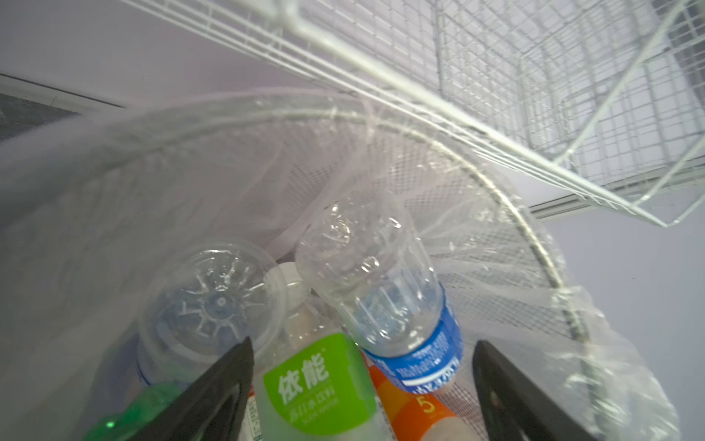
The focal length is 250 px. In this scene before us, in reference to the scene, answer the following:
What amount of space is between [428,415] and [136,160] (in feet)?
0.640

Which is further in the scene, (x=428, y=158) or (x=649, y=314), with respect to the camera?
(x=649, y=314)

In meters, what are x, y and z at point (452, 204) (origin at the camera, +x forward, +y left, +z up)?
(0.138, -0.054, 0.007)

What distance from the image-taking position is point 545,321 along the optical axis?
0.479 feet

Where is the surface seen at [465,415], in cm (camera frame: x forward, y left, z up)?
(17.1, -7.6, -12.9)

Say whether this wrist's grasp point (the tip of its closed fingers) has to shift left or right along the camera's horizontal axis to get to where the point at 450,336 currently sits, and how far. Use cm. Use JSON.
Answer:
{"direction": "right", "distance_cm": 5.5}

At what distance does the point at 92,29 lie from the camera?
0.215 meters

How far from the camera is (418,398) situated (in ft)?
0.548

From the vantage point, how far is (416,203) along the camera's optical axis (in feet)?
0.470

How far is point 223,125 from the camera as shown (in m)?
0.072

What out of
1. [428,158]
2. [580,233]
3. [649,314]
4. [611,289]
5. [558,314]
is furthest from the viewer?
[580,233]

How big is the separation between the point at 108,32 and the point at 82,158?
27.0 centimetres

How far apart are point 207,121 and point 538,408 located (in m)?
0.113

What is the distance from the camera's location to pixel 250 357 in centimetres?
9.5

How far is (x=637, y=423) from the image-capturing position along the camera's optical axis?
127 millimetres

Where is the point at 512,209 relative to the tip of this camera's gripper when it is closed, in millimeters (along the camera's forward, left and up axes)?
(40, -85, 55)

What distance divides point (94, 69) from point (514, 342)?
1.404 feet

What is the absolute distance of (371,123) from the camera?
4.00 inches

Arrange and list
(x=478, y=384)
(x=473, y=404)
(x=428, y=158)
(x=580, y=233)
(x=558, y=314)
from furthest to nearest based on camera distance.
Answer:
1. (x=580, y=233)
2. (x=473, y=404)
3. (x=558, y=314)
4. (x=428, y=158)
5. (x=478, y=384)

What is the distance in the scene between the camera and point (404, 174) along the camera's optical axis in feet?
0.420

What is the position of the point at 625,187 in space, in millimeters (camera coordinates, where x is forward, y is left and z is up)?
(517, -565, 59)

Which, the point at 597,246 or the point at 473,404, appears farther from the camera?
the point at 597,246

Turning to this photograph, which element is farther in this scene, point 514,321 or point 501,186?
point 514,321

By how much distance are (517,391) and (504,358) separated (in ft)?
0.046

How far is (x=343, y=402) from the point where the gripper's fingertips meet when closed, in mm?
36

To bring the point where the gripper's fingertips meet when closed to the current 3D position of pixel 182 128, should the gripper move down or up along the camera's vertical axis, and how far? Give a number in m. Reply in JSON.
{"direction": "up", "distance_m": 0.072}

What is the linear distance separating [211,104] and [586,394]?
0.698ft
